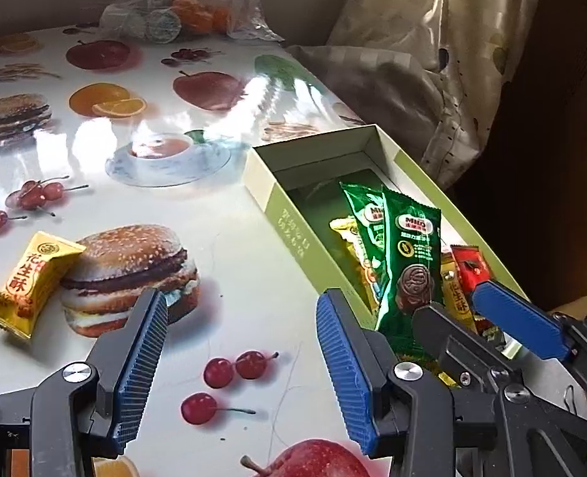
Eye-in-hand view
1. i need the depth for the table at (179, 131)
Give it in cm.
approx. 33 cm
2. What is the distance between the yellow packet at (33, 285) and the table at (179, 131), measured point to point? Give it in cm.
approx. 20 cm
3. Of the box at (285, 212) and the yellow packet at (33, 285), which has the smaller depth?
the yellow packet
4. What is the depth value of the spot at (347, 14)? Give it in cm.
approx. 66 cm
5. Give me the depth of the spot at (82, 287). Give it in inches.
approx. 9 in
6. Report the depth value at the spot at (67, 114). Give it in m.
approx. 0.30 m
